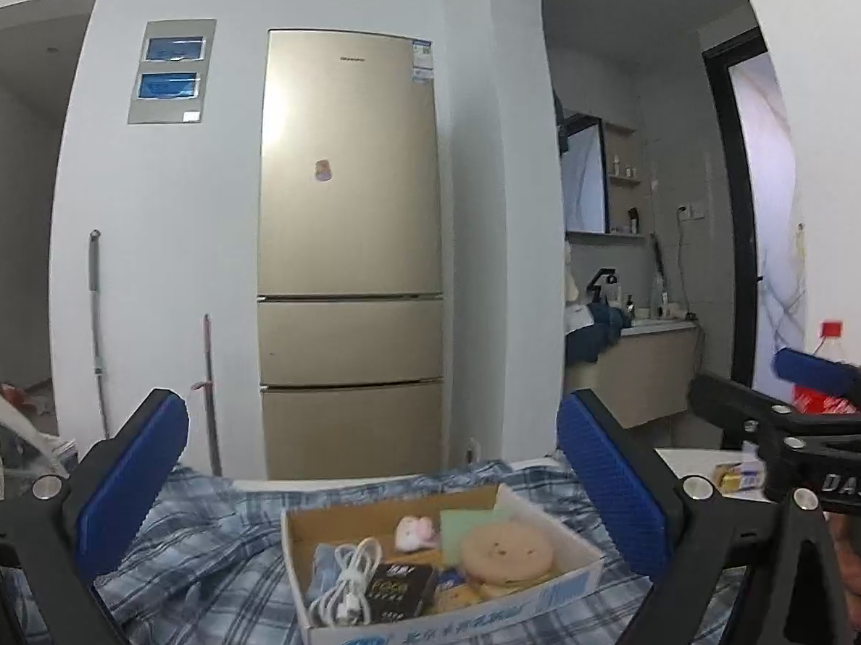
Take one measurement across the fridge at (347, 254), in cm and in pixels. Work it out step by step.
Actual size ≈ 51.3 cm
Endpoints: (258, 254), (440, 254)
Apparent size = 440 − 258 = 182 px
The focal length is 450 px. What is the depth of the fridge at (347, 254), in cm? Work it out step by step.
Distance from the camera = focal length × actual size ÷ apparent size = 450 × 51.3 ÷ 182 = 126.8 cm
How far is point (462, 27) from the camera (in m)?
1.713
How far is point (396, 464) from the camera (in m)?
1.219
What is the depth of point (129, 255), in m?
1.555
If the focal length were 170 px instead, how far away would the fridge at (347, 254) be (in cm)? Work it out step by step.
Distance from the camera = focal length × actual size ÷ apparent size = 170 × 51.3 ÷ 182 = 47.9 cm
